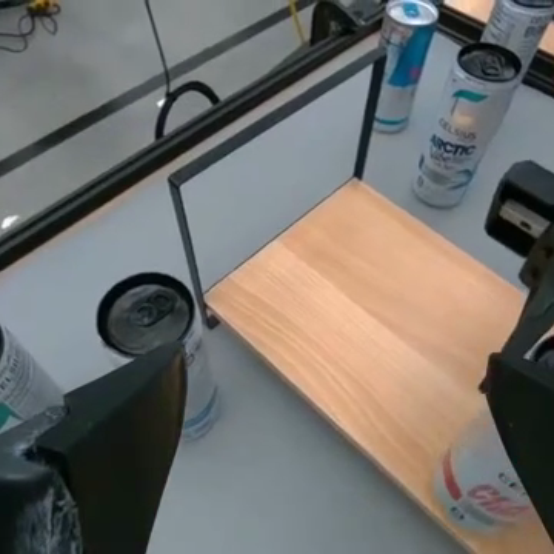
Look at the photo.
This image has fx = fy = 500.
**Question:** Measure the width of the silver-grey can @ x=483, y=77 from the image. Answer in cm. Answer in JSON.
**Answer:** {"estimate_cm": 5.2}

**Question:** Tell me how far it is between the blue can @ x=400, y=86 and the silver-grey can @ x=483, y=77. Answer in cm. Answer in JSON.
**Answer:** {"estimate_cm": 14.2}

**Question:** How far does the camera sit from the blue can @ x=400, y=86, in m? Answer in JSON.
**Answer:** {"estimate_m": 0.534}

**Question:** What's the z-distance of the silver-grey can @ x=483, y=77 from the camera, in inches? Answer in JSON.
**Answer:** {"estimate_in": 15.9}

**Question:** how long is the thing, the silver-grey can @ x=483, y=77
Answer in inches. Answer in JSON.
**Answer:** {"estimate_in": 6.2}

